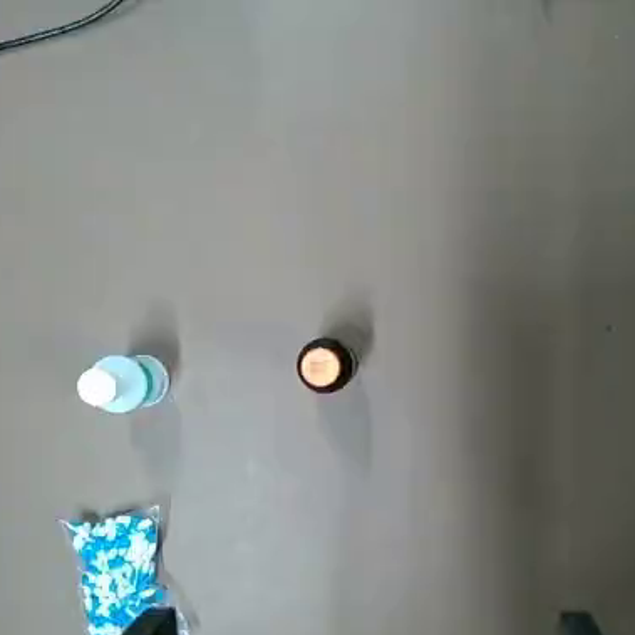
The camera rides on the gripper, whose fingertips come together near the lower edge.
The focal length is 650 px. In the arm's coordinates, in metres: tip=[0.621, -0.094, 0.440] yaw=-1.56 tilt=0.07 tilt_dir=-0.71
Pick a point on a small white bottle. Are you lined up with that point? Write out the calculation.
Small white bottle: pixel (123, 384)
Spot straight below the gripper: (382, 432)
Offset right in the image ~ -0.201 m
Offset up in the image ~ 0.046 m
Image right, in the arm's axes = (cos(yaw), sin(yaw)) = (cos(-1.56), sin(-1.56)) = (0.011, -1.000)
Image up, in the arm's axes = (-sin(yaw), cos(yaw)) = (1.000, 0.011)
Move = offset right * image right + offset up * image up = -0.201 * (0.011, -1.000) + 0.046 * (1.000, 0.011) = (0.044, 0.202) m
Goal = tip + move = (0.621, -0.094) + (0.044, 0.202) = (0.665, 0.108) m
Length of the move = sqrt(0.044**2 + 0.202**2) = 0.207 m
Lined up (within 0.02 m)? 0.207 >= 0.02, so no
